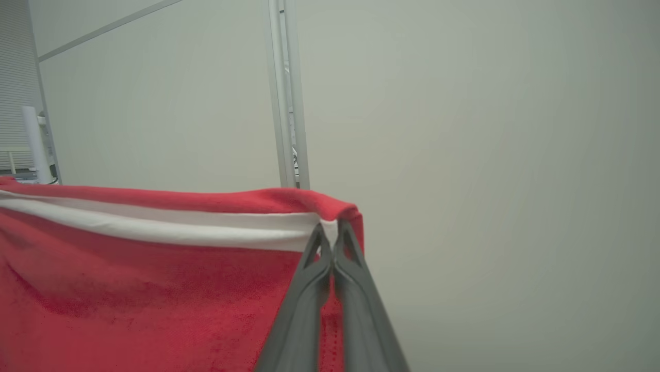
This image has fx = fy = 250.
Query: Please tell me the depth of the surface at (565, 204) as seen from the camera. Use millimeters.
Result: 447 mm
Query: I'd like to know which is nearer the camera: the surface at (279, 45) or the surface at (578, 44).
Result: The surface at (578, 44)
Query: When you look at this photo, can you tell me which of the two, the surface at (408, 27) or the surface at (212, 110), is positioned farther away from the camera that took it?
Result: The surface at (212, 110)
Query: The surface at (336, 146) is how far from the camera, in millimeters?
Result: 536 mm
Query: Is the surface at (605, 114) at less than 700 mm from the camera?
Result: Yes
